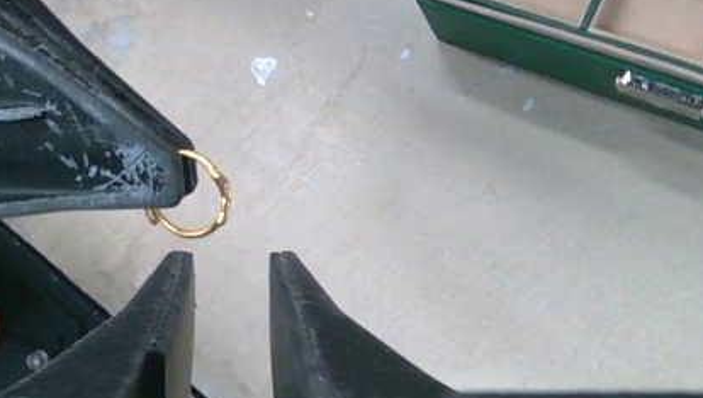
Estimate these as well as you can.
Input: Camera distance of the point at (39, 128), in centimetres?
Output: From the lens, the point at (39, 128) is about 15.7cm away.
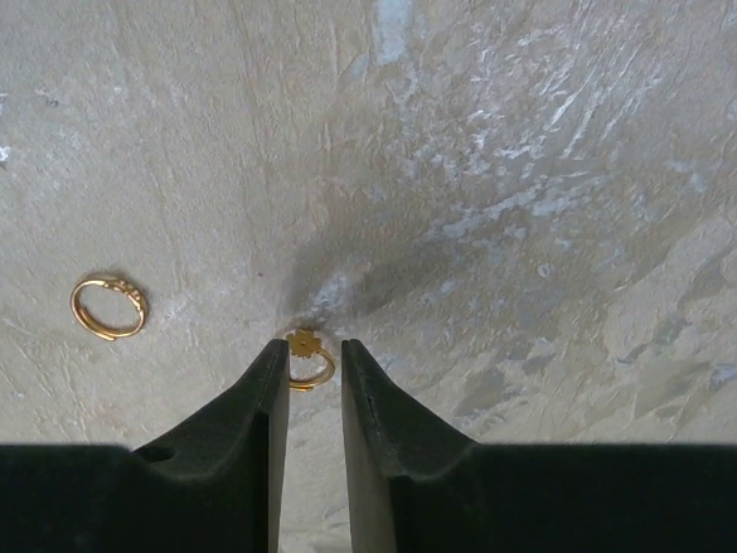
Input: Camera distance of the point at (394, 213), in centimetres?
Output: From the lens, the point at (394, 213) is about 14.4cm away.
